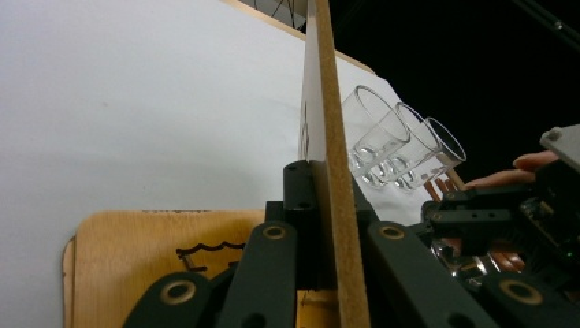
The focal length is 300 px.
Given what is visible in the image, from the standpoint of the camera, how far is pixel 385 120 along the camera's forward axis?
1.091 feet

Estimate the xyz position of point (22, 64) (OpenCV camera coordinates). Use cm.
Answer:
(-16.9, -6.3, 18.7)

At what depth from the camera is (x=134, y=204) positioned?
17.6 cm

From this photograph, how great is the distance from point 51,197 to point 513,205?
0.283 metres

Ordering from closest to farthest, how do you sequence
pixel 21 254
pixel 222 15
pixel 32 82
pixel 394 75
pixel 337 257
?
pixel 337 257, pixel 21 254, pixel 32 82, pixel 222 15, pixel 394 75

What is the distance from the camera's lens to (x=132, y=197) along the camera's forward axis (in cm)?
17.8

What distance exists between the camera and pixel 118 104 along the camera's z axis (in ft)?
0.699

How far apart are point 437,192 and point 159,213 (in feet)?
1.490

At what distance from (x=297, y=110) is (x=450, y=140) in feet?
0.725

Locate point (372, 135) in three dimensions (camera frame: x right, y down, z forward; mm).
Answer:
(76, -26, 268)

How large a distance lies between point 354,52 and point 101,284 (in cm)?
172.9

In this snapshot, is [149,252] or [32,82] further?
[32,82]

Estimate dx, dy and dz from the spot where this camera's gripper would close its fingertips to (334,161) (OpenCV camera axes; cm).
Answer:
(0.1, -0.8, -4.4)

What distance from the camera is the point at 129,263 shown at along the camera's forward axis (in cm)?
15.0

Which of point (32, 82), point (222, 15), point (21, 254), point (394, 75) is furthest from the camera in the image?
point (394, 75)

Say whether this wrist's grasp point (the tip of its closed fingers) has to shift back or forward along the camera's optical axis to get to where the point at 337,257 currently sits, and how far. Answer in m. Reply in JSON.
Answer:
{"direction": "back", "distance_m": 0.055}

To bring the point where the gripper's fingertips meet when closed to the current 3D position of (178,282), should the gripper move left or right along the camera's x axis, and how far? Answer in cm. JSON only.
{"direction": "left", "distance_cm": 3.2}

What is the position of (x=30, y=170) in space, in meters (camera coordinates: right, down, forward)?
(-0.136, 0.003, 0.154)

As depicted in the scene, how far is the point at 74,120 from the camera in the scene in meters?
0.185

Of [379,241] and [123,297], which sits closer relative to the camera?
[379,241]

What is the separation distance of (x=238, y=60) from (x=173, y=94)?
0.420 ft

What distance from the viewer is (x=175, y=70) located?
0.274 meters

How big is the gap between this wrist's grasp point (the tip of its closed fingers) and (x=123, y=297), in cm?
10.8

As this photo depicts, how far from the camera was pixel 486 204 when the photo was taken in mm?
207

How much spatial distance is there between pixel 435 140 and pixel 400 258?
0.341 m

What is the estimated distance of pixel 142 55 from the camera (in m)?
0.260
